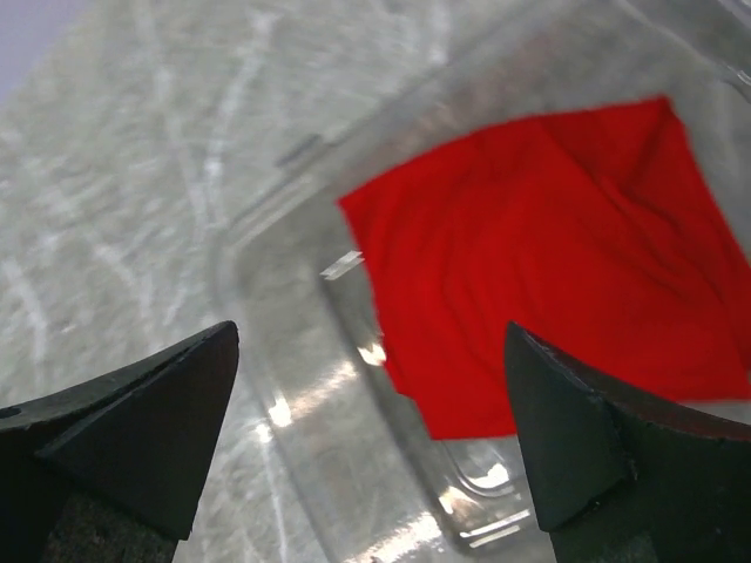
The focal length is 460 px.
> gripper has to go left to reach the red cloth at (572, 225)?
No
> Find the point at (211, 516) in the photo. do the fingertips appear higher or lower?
The fingertips are higher in the photo.
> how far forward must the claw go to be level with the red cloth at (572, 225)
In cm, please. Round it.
13 cm more.
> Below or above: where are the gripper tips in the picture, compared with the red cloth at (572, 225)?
In the picture, the gripper tips are below the red cloth at (572, 225).
